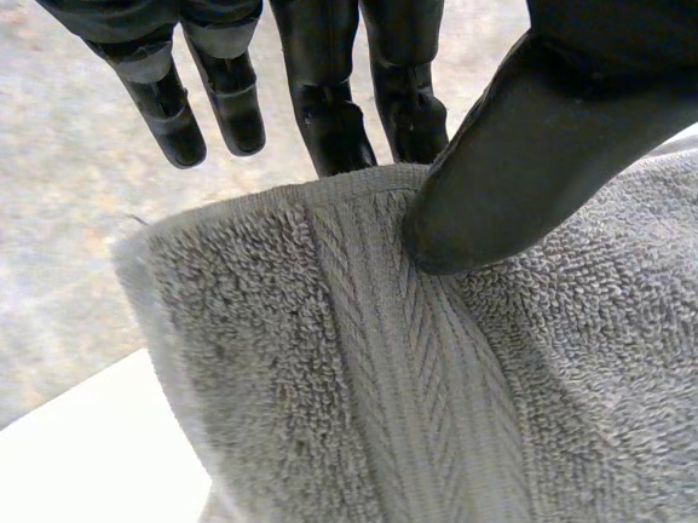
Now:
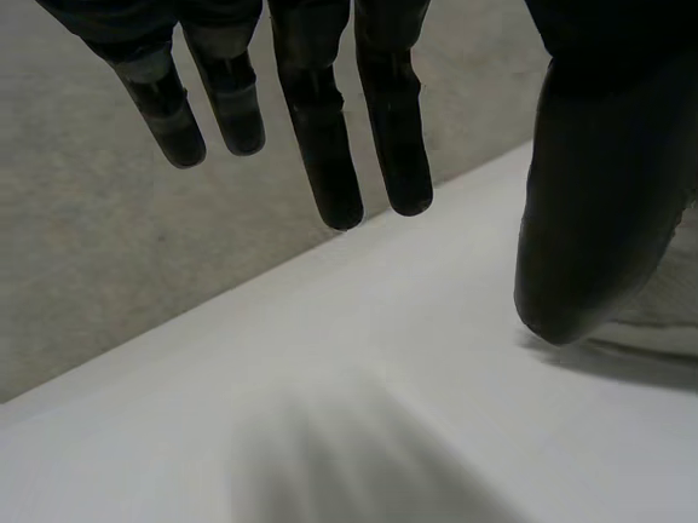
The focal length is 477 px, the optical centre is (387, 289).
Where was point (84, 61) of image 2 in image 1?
[116, 80]
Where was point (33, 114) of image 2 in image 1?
[72, 131]
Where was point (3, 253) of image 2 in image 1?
[49, 260]
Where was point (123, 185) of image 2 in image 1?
[155, 193]
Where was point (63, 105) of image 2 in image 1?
[99, 122]
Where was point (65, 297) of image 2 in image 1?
[106, 298]
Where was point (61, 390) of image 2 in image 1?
[110, 383]
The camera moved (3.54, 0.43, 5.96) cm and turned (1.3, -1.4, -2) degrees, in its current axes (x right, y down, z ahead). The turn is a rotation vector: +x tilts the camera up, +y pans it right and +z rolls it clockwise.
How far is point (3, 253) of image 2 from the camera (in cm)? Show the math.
Same point in image 1: (49, 260)
Lens distortion: small
With the camera's turn undone = (49, 260) rotated by (-1.3, 1.4, 2) degrees = (68, 260)
Disparity in x = 68 - 3 = 65 px
Pixels from centre = 68 - 387 = -319 px
Depth = (focal length · move right - pixels from centre · move ahead) / disparity = (477 · 3.54 - (-319) · 5.96) / 65 = (1688.58 - (-1901.24)) / 65 = 3589.82 / 65 = 55.2 cm
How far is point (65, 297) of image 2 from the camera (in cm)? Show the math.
Same point in image 1: (106, 298)
Lens distortion: small
With the camera's turn undone = (106, 298) rotated by (-1.3, 1.4, 2) degrees = (121, 299)
Disparity in x = 121 - 65 = 56 px
Pixels from centre = 121 - 387 = -266 px
Depth = (focal length · move right - pixels from centre · move ahead) / disparity = (477 · 3.54 - (-266) · 5.96) / 56 = (1688.58 - (-1585.36)) / 56 = 3273.94 / 56 = 58.5 cm
